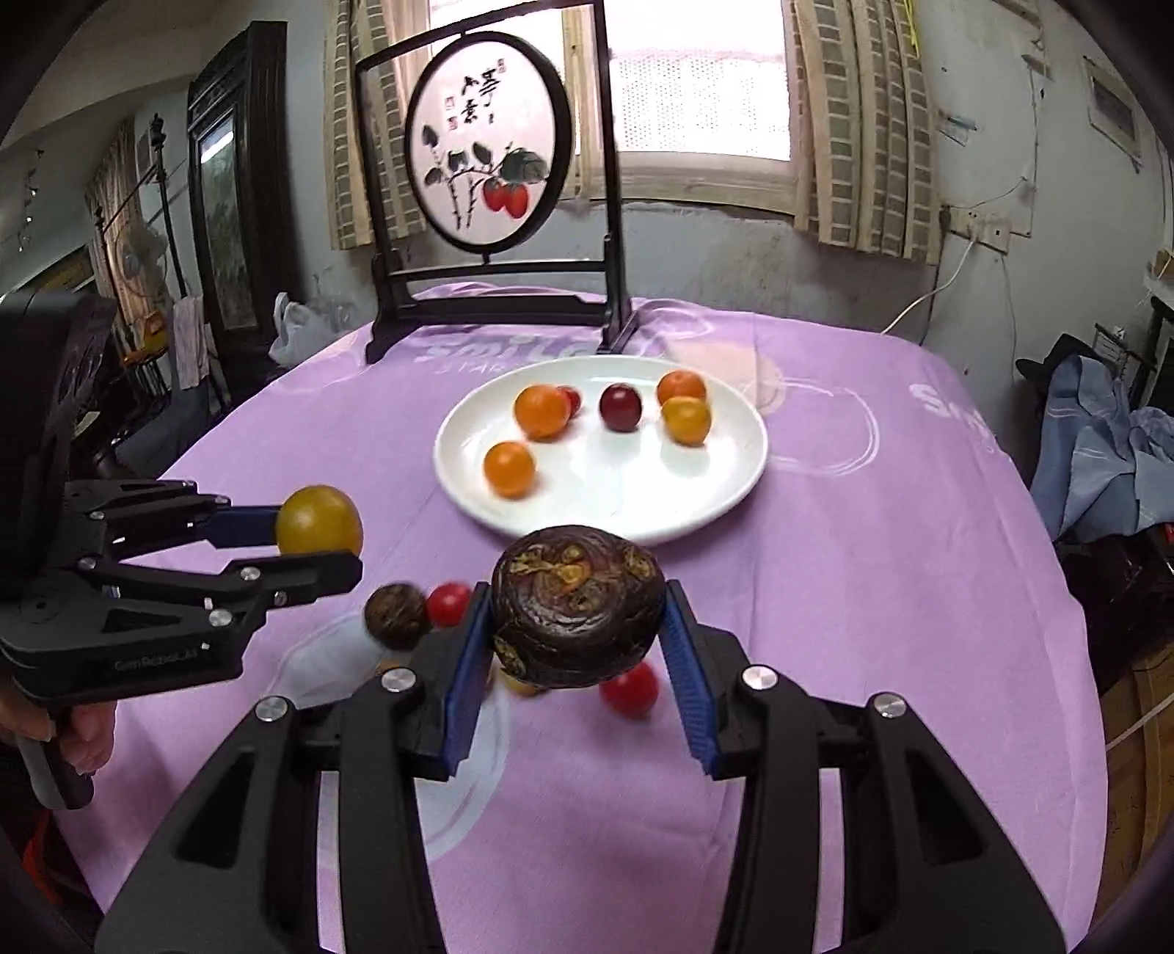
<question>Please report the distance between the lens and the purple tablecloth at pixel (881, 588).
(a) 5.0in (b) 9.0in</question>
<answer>b</answer>
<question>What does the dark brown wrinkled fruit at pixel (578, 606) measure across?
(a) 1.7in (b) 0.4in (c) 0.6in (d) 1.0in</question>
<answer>a</answer>
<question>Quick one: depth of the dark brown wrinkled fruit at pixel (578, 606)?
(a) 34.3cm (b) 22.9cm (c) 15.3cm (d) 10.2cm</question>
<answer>d</answer>
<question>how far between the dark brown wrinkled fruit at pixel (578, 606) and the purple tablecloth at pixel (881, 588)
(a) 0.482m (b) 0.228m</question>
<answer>b</answer>
